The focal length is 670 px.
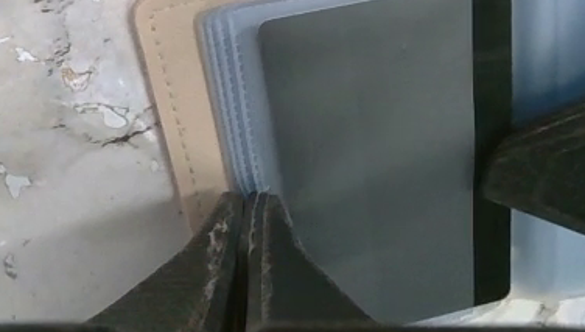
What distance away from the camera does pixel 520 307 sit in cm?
21.2

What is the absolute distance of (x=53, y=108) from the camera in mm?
133

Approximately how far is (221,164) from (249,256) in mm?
47

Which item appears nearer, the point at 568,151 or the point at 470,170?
the point at 568,151

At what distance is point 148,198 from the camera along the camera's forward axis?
5.83 inches

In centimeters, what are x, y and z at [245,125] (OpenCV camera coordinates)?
(-1.0, -0.9, 14.7)

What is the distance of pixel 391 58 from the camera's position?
147 millimetres

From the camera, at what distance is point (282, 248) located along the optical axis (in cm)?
10.8

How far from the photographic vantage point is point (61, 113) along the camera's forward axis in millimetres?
134

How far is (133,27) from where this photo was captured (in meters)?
0.134

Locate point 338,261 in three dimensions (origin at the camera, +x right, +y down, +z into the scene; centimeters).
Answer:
(1.1, 2.3, 16.6)

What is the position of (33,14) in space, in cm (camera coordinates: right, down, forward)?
(-4.9, -2.9, 12.5)

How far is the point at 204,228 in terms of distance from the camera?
119mm

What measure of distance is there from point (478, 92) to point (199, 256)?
82mm

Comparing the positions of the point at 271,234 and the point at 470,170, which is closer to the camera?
the point at 271,234

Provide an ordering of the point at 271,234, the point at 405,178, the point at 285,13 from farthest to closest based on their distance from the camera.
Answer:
1. the point at 405,178
2. the point at 285,13
3. the point at 271,234

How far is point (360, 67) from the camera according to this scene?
0.147 meters

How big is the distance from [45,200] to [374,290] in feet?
0.271

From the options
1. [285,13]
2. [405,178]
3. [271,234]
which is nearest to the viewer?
[271,234]

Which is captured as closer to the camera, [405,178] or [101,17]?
[101,17]

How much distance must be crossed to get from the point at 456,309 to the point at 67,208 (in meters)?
0.104

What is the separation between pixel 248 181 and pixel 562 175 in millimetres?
68

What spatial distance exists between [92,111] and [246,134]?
3.3cm
